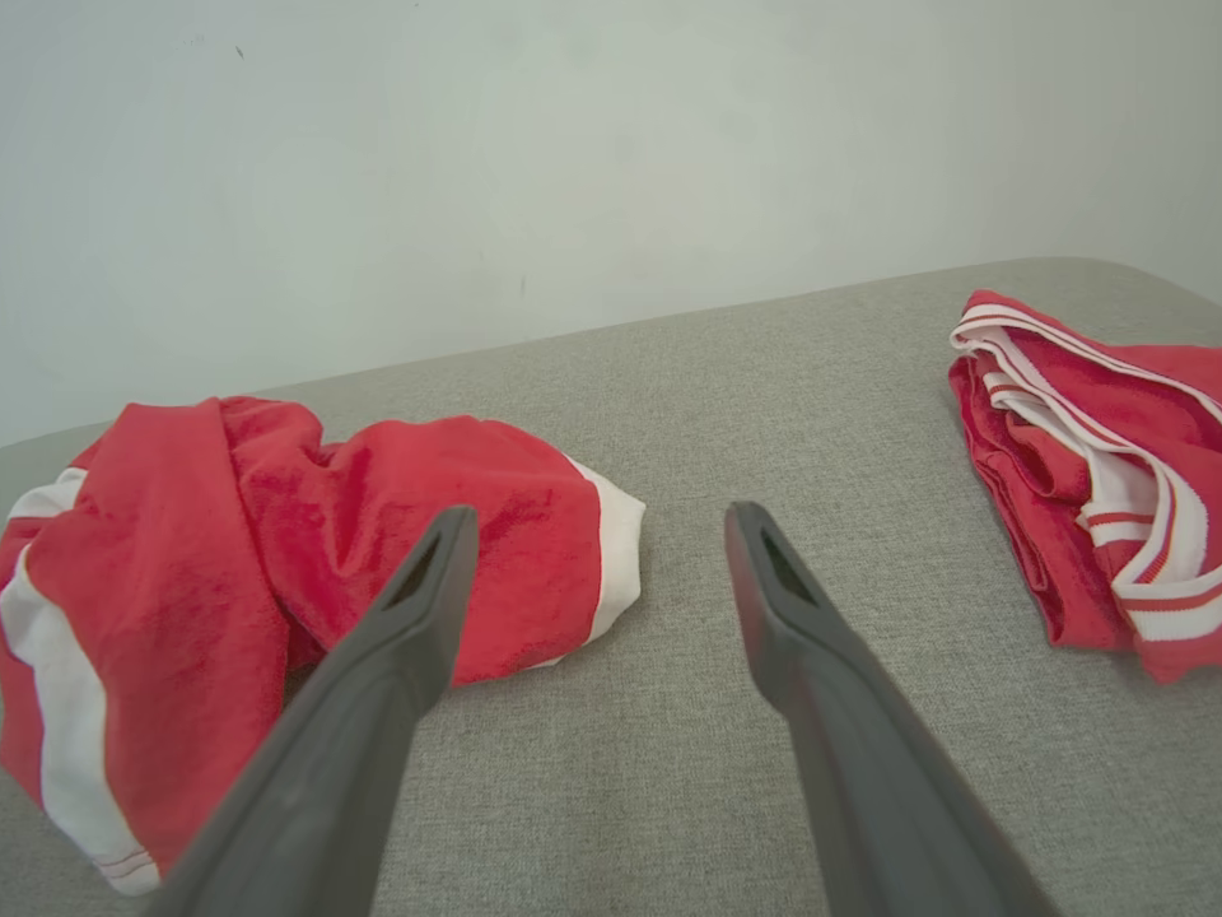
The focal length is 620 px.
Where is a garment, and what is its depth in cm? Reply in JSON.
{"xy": [190, 568], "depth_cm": 17.5}
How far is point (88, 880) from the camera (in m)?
0.19
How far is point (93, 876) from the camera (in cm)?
19.3
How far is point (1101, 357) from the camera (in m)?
0.24
